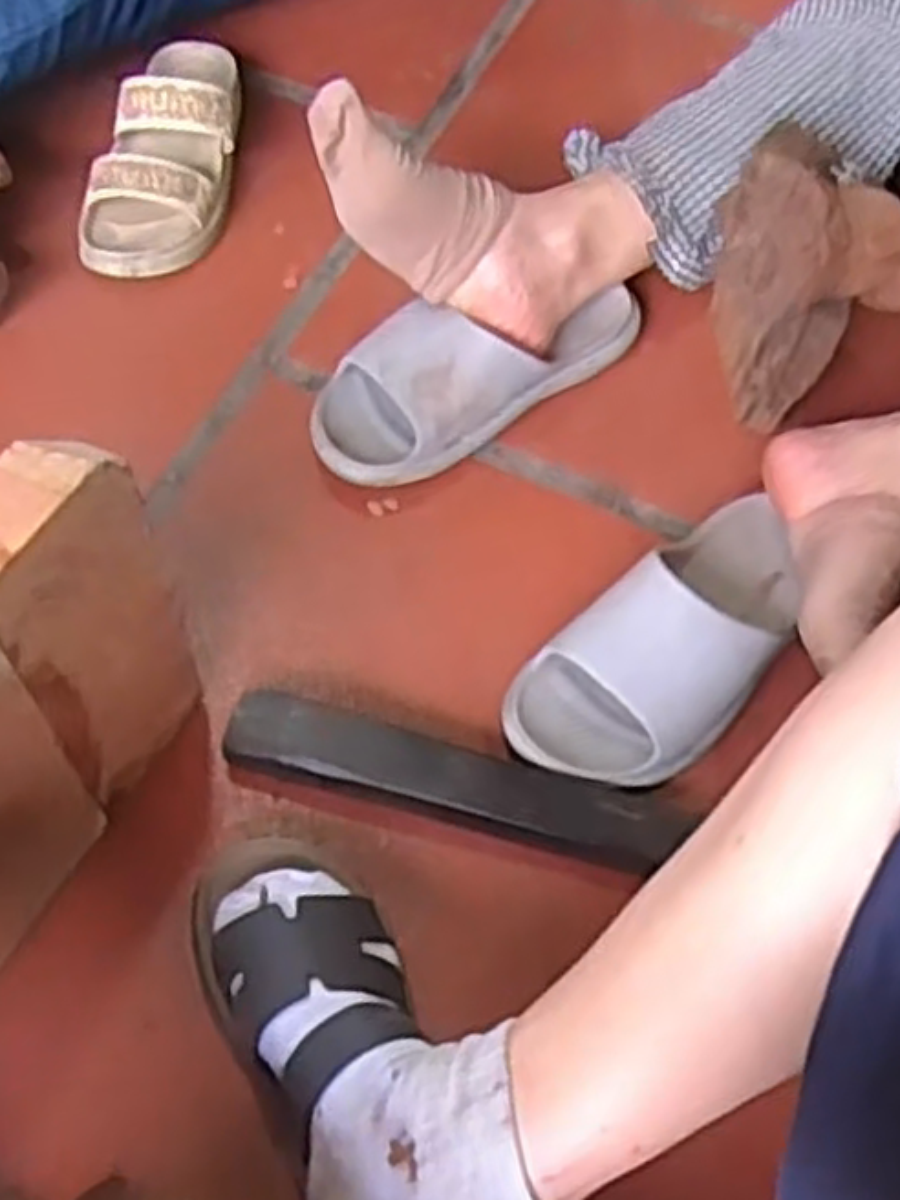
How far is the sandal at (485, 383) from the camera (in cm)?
81.8
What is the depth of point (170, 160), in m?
0.86
